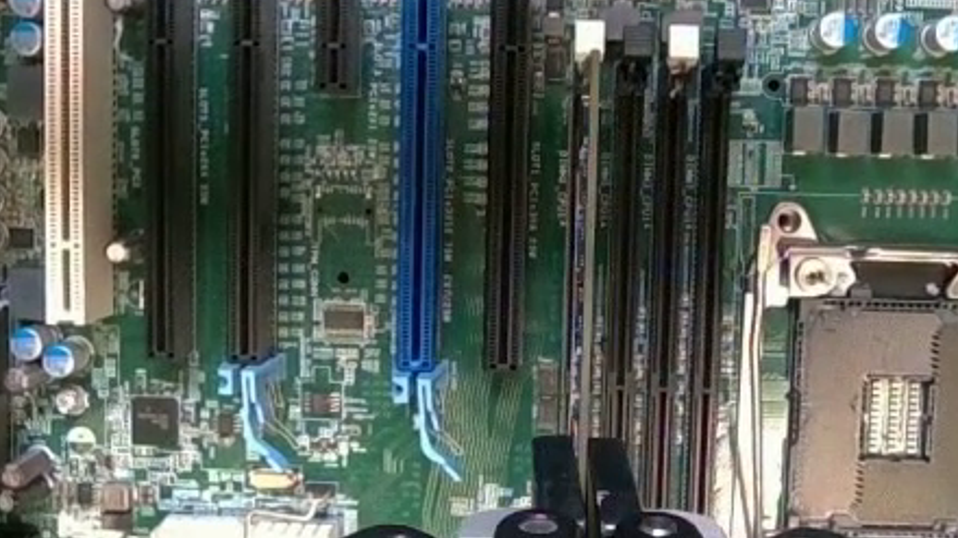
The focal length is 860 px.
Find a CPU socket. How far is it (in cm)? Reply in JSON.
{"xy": [900, 419], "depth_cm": 20.7}
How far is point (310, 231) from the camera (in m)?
0.210
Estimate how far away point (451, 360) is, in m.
0.211
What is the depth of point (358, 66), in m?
0.204
